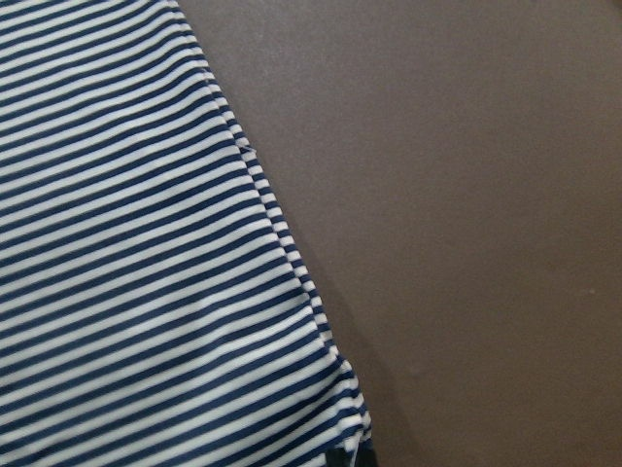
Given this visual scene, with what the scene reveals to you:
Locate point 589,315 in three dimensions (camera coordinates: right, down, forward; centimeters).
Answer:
(10.7, 3.2, 17.3)

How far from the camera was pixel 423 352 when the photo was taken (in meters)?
0.17

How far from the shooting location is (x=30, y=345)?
0.532ft

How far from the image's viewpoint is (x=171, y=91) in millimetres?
184

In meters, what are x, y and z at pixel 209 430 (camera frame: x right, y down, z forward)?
(-0.035, 0.068, 0.154)

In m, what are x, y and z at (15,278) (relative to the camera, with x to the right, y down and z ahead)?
(-0.111, 0.017, 0.167)

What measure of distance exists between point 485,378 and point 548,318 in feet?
0.11

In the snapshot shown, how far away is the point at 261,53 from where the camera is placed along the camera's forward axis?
0.19 metres

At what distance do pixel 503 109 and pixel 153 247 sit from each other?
154mm

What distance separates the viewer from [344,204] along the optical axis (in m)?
0.18

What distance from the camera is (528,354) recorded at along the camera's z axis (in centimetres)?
16.9

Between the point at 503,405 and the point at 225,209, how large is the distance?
12.7 centimetres

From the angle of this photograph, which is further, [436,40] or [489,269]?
[436,40]

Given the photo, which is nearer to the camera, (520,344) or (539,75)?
(520,344)

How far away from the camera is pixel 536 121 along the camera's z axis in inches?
7.46

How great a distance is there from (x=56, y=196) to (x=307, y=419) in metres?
0.13

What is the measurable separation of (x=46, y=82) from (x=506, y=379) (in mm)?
217

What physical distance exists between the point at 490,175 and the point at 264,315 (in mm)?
107

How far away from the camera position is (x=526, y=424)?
16.4 centimetres

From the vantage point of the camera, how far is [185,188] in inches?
6.94

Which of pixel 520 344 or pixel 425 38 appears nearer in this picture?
pixel 520 344
